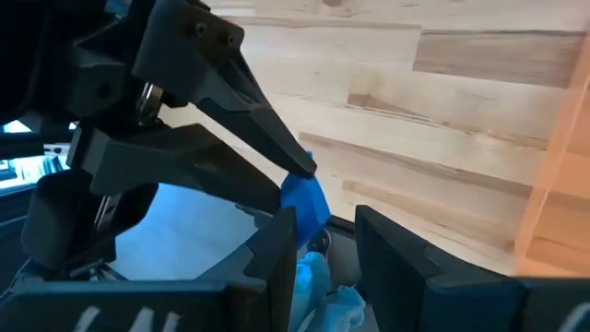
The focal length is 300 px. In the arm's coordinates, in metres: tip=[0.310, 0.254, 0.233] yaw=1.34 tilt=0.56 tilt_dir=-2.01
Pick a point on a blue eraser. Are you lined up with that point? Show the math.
Blue eraser: at (301, 194)
Going straight down, the gripper lands at: (329, 218)
Error right in the picture ≈ -0.013 m
Error up in the picture ≈ 0.006 m
Picture right, in the arm's axes = (cos(yaw), sin(yaw)) = (cos(1.34), sin(1.34)) = (0.229, 0.973)
Picture up, in the arm's axes = (-sin(yaw), cos(yaw)) = (-0.973, 0.229)
Move = error right · picture right + error up · picture up = -0.013 · (0.229, 0.973) + 0.006 · (-0.973, 0.229) = (-0.009, -0.011) m
Target = tip + move = (0.310, 0.254) + (-0.009, -0.011) = (0.301, 0.243) m
Length of the move = √((-0.009)² + (-0.011)²) = 0.014 m
Lined up (within 0.02 m)? 0.014 < 0.02, so yes
